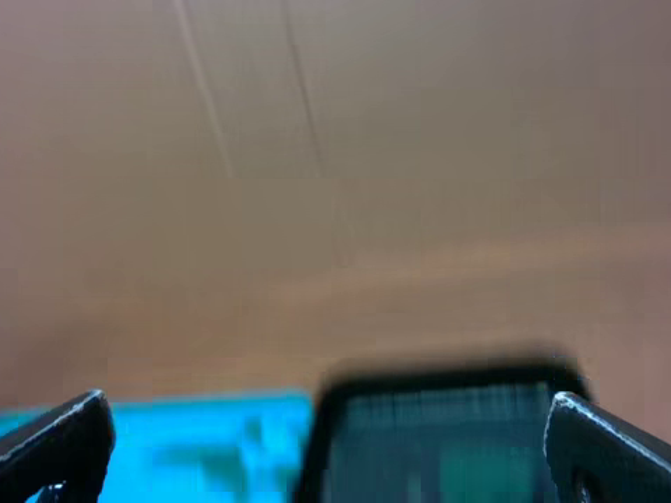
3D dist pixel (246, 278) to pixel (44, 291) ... 412 millimetres.
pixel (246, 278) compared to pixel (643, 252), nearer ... Pixel (643, 252).
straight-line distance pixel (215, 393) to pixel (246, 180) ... 314 millimetres.
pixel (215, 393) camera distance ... 464 millimetres.
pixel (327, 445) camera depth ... 341 millimetres.
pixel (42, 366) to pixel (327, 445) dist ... 488 millimetres.
